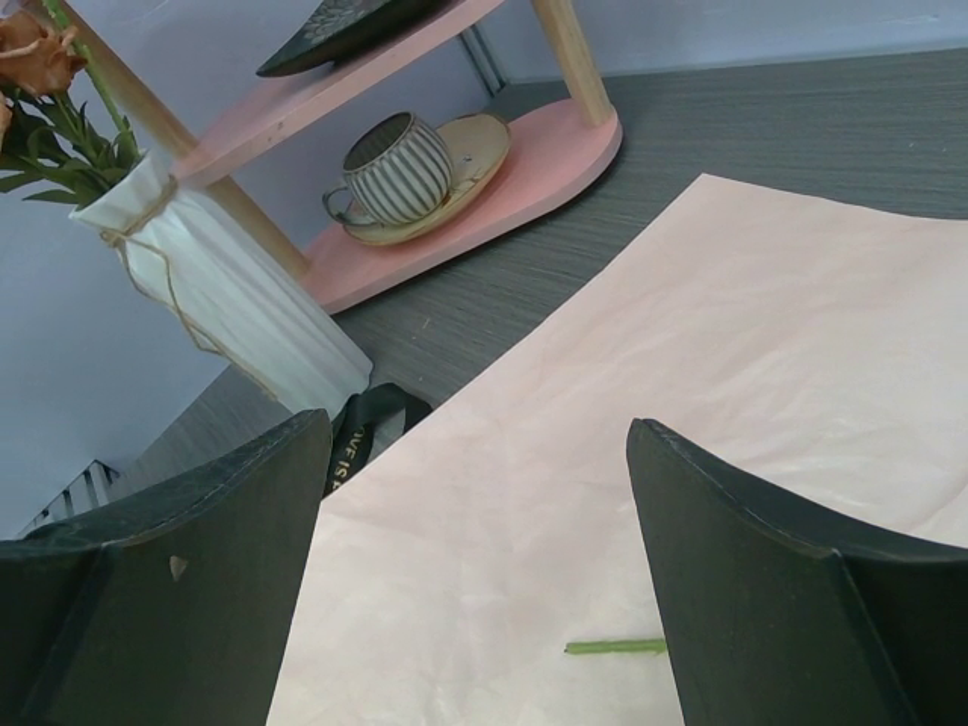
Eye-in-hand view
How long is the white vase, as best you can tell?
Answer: Approximately 8.9 in.
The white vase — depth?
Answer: 16.7 in, roughly.
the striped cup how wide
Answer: roughly 4.9 in
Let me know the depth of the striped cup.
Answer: About 20.6 in from the camera.
